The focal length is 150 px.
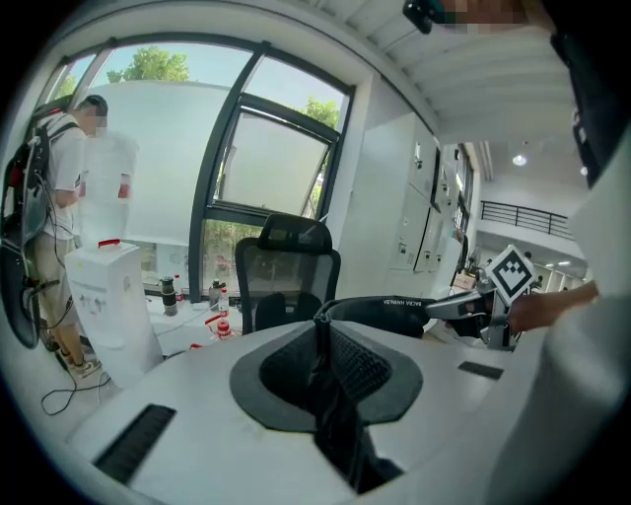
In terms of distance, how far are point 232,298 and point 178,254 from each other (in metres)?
0.500

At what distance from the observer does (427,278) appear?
3.317ft

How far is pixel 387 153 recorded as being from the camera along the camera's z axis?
71.5 cm

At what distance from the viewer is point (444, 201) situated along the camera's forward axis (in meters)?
0.865

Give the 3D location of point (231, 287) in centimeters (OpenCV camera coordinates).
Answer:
(-68.6, 28.4, 106.5)

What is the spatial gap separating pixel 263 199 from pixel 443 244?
1549 mm

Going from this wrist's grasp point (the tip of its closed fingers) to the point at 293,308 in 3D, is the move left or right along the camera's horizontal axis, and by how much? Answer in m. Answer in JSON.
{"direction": "left", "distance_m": 0.118}

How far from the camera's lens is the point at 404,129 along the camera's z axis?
2.001 feet

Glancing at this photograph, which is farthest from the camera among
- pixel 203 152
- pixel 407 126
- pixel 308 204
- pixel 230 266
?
pixel 308 204

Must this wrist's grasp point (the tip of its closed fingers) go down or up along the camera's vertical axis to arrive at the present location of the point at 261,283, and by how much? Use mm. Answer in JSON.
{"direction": "down", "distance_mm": 84}

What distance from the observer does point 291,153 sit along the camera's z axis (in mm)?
1093

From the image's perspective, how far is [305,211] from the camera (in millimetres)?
1411

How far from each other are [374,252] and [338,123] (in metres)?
1.221

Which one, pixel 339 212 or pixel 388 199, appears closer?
pixel 388 199

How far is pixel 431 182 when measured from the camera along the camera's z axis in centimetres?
73.3

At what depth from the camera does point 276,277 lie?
0.644 meters

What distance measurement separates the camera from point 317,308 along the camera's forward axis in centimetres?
68.5

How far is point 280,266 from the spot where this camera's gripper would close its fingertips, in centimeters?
58.0

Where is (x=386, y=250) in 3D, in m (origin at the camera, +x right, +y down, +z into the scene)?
(0.342, -0.008, 0.697)

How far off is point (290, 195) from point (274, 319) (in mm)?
1052

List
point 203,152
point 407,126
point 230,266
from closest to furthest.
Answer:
point 407,126 → point 203,152 → point 230,266

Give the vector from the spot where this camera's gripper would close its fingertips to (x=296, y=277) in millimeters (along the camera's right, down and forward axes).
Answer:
(-109, 68, 576)

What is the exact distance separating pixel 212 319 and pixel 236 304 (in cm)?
34.3

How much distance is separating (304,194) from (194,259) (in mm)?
1037

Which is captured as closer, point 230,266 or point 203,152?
point 203,152

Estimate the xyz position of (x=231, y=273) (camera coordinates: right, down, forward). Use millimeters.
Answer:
(-668, 170, 1047)

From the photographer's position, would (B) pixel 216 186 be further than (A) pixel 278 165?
No
